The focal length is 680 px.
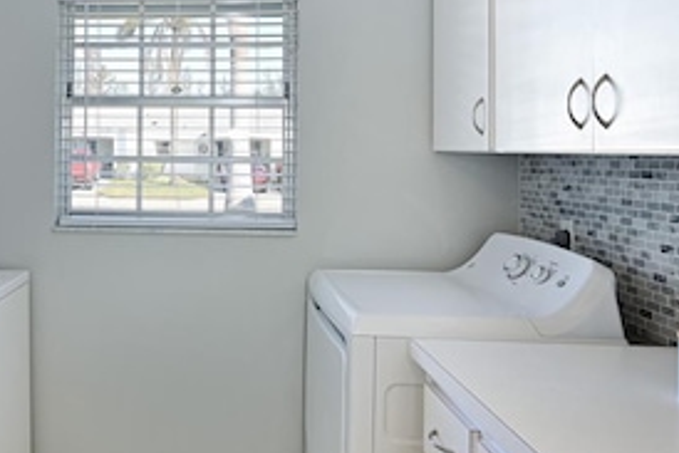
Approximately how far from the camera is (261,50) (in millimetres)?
2649

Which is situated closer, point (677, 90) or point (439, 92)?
point (677, 90)

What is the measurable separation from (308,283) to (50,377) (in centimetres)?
108

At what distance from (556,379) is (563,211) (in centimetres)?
109

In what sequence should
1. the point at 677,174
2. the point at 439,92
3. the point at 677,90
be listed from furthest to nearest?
the point at 439,92, the point at 677,174, the point at 677,90

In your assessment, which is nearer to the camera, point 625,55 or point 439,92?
point 625,55

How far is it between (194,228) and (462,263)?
1029 millimetres

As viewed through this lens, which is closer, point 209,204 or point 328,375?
point 328,375

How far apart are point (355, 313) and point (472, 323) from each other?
30cm

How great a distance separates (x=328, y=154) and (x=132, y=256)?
2.84 feet

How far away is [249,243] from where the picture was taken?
8.72 feet

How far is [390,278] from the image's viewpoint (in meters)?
2.55

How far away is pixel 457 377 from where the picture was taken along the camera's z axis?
156 centimetres

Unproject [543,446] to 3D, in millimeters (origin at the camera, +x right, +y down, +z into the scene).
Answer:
(295, 336, 1231)

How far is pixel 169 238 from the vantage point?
261cm

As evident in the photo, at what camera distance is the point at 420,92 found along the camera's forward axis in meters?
2.75

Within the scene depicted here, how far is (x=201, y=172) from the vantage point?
2.66 metres

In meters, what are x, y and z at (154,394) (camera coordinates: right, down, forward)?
(-0.74, 0.66, 2.65)

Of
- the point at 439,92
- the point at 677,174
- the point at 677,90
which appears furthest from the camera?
the point at 439,92

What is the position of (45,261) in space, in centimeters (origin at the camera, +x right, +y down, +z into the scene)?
(-116, 15, 252)

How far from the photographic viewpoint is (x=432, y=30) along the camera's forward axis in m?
2.71

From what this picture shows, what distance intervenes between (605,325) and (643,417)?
649 mm

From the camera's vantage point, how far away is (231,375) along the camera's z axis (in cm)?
269
